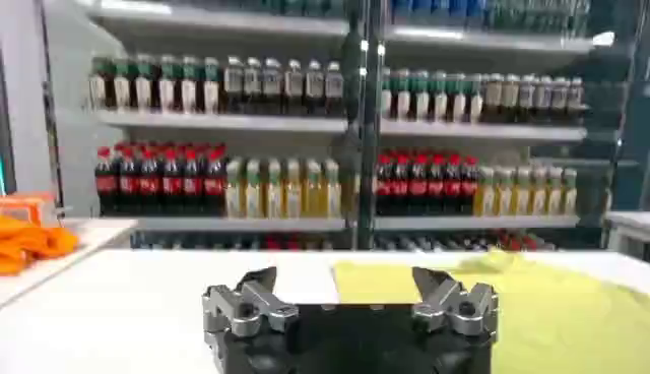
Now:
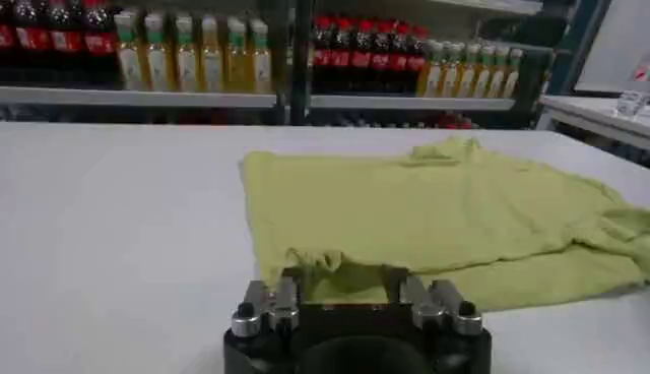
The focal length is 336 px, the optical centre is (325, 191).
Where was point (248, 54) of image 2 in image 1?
[322, 188]
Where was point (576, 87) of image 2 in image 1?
out of view
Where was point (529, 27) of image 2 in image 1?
[580, 150]
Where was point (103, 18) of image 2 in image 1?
[218, 167]
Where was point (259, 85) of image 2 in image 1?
[330, 212]
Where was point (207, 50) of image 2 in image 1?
[290, 186]
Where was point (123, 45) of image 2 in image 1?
[229, 185]
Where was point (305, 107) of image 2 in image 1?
[370, 229]
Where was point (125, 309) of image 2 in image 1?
out of view
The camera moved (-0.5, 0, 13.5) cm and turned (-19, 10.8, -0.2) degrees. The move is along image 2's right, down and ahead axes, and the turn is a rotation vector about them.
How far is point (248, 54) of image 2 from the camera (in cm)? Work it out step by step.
Same point in image 1: (322, 188)
Lens distortion: small
Corrected for the turn = (322, 188) rotated by (19, -10.8, 0.2) degrees = (255, 70)
Shift in y = 70 - 54 = 16 px
Pixels from centre = 70 - 191 = -121 px
Depth = (focal length * move down - pixels from centre * move ahead) / shift = (336 * 0 - (-121) * 13.5) / 16 = (0 - (-1633.5)) / 16 = 1633.5 / 16 = 102.1 cm
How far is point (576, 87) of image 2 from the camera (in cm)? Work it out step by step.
Same point in image 1: out of view, so can't triangulate
Depth by eye ≈ 219.3 cm
